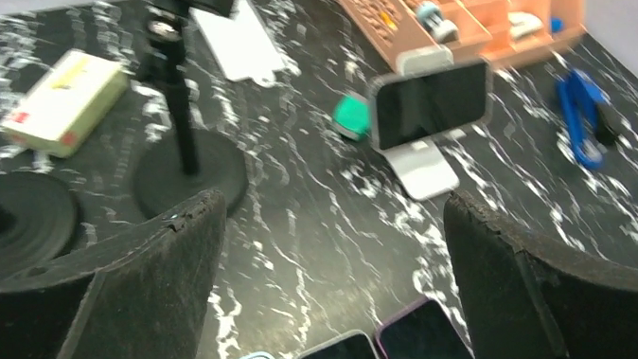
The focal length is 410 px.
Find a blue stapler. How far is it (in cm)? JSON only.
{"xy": [582, 98], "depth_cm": 55.4}
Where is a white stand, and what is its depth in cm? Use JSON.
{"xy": [421, 168], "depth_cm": 47.1}
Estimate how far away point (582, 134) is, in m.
0.545
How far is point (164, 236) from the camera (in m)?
0.098
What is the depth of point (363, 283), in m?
0.391
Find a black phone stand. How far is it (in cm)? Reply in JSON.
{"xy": [192, 163], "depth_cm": 38.5}
